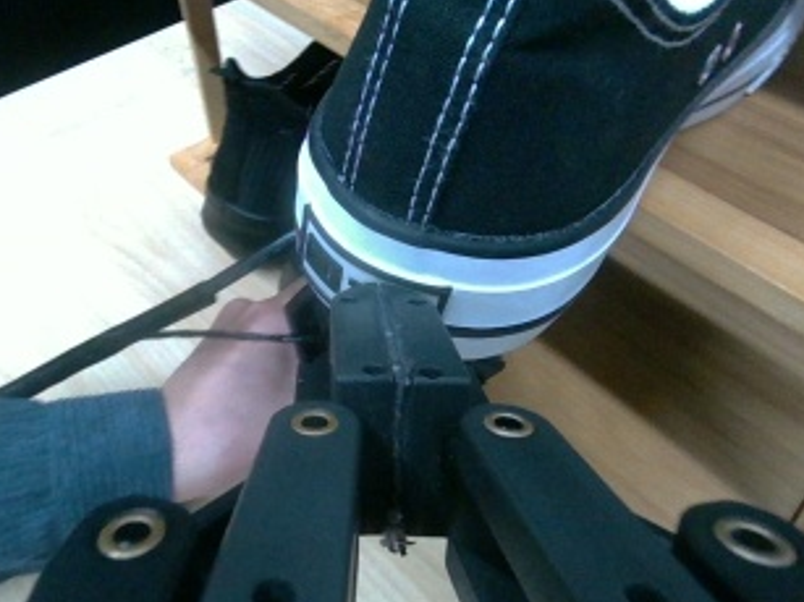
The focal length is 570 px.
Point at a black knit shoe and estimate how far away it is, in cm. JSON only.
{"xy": [271, 103], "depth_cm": 30.5}
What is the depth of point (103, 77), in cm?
52.3
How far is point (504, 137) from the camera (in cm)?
13.4
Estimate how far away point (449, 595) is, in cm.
27.2
